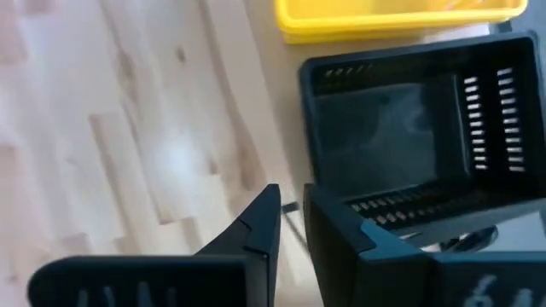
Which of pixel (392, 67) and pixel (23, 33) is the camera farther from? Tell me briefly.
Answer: Seen from the camera, of pixel (392, 67) and pixel (23, 33) the further one is pixel (23, 33).
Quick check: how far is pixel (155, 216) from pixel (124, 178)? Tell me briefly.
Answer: The segment joining pixel (155, 216) and pixel (124, 178) has a length of 2.4in.
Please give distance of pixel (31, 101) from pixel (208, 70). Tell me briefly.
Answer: Measured point to point, pixel (31, 101) and pixel (208, 70) are 8.4in apart.
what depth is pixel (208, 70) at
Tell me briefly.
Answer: Pixel (208, 70) sits 13.9in from the camera.
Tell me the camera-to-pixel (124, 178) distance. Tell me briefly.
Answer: Pixel (124, 178) sits 13.5in from the camera.
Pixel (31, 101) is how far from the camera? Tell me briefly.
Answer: Measured from the camera, pixel (31, 101) is 12.9in away.
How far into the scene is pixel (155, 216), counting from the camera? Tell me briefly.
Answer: From where the picture was taken, pixel (155, 216) is about 13.7in away.
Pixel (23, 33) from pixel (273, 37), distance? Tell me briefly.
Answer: Measured in 3D, the distance from pixel (23, 33) to pixel (273, 37) is 11.8in.
